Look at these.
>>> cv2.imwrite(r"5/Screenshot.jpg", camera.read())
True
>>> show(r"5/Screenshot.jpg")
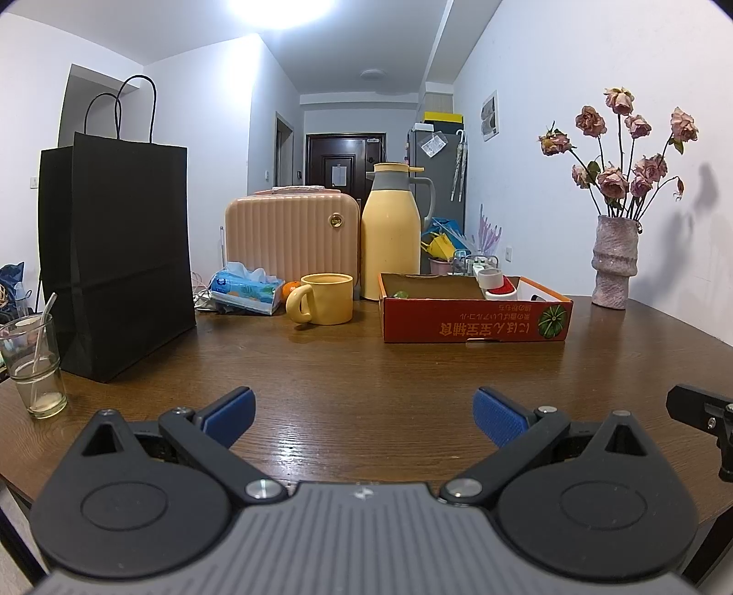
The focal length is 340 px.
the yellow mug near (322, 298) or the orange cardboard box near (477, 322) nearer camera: The orange cardboard box
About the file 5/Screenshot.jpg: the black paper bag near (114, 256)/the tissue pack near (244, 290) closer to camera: The black paper bag
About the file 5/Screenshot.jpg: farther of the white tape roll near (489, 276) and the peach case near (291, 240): The peach case
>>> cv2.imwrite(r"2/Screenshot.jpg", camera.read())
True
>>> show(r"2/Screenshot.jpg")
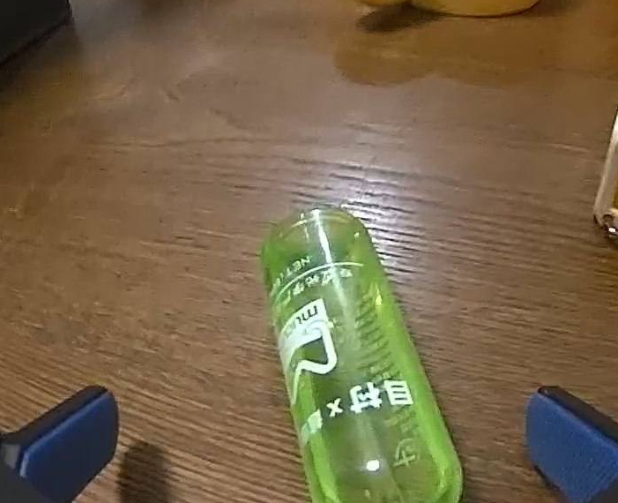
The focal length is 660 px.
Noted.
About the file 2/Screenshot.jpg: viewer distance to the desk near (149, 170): 0.253 m
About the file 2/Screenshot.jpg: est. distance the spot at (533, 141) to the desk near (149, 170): 0.152 m
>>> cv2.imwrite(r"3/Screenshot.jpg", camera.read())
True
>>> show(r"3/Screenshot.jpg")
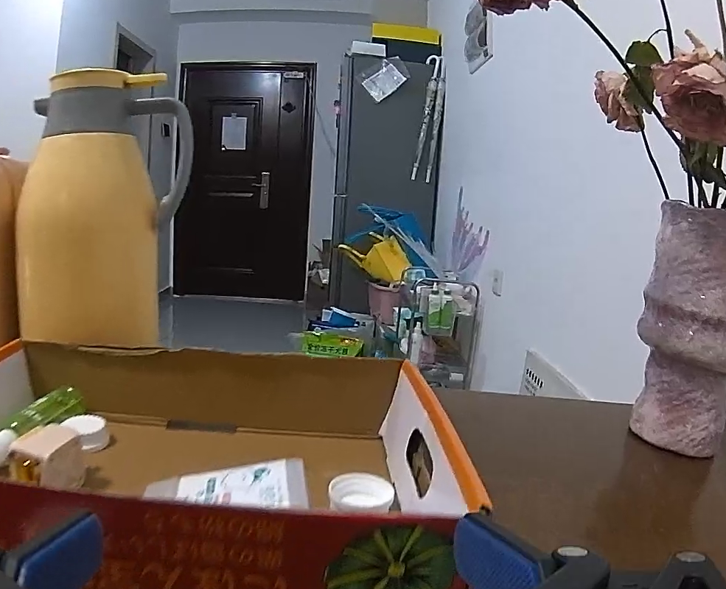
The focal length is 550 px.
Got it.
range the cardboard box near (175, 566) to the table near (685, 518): 0.373 m
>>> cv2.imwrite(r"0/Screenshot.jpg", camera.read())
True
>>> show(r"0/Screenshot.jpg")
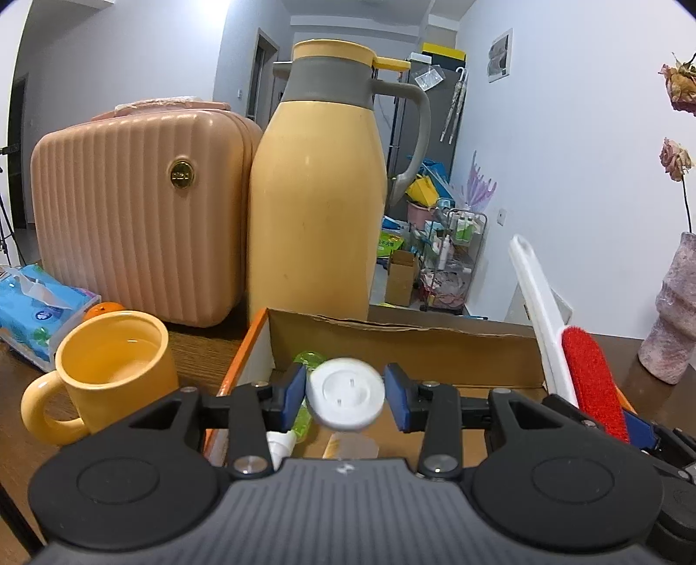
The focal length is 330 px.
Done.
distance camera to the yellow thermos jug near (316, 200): 0.272 m
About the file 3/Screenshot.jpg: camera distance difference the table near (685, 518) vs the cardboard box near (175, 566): 0.146 m
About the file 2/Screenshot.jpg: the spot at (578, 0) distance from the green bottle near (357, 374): 0.316 m
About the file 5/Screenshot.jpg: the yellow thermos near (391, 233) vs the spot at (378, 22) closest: The yellow thermos near (391, 233)
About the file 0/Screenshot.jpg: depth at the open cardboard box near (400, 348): 0.294 m
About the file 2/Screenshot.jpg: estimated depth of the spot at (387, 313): 0.156 m
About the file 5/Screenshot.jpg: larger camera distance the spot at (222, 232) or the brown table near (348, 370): The spot at (222, 232)
